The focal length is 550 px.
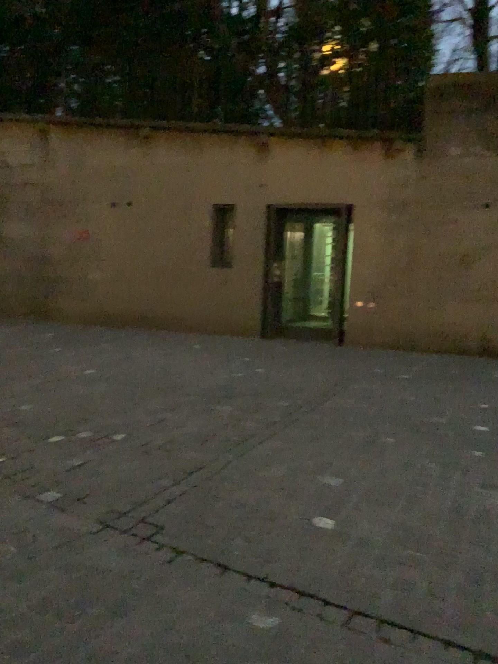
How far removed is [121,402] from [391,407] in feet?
7.12

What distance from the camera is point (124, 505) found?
270 centimetres

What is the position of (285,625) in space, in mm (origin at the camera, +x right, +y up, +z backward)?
(127, -1022, -1883)

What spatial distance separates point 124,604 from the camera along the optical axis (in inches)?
75.8

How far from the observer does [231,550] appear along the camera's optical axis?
2350 mm

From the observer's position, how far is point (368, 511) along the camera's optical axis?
8.95 feet

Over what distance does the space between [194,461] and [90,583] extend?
4.24ft

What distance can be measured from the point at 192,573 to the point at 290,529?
56 cm

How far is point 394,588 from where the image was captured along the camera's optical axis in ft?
6.95

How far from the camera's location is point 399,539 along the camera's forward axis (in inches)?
97.3

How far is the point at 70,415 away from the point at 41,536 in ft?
5.90

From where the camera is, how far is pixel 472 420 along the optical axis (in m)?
4.18

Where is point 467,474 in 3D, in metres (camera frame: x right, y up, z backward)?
(1.27, -0.87, -3.21)

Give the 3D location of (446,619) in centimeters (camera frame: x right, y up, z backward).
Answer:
(70, -105, -196)

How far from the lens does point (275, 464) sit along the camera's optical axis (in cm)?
328

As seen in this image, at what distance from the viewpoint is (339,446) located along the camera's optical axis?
11.8 feet

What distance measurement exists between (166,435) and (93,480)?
0.80m
